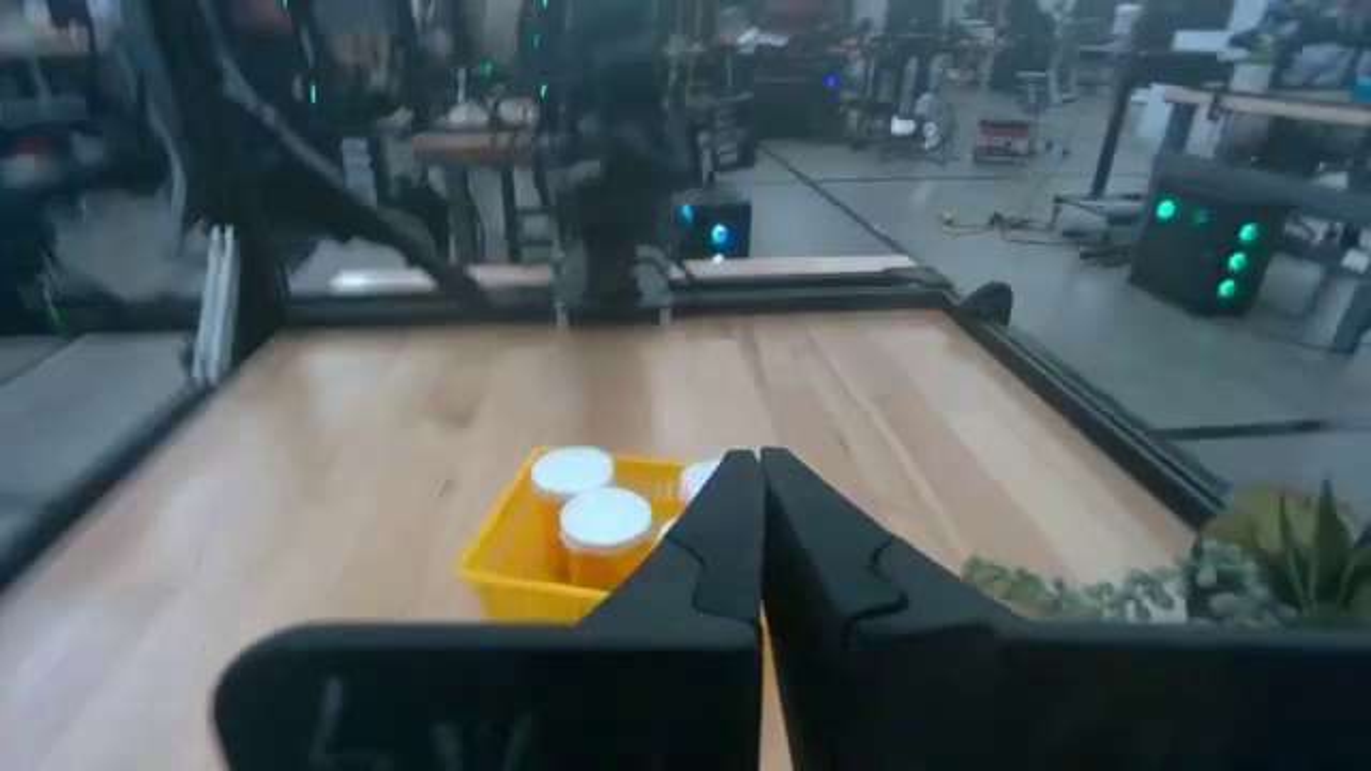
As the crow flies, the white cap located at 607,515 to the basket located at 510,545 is 6.0 cm.
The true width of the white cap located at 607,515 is 4.3 cm.
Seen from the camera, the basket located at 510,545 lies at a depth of 36.8 cm.
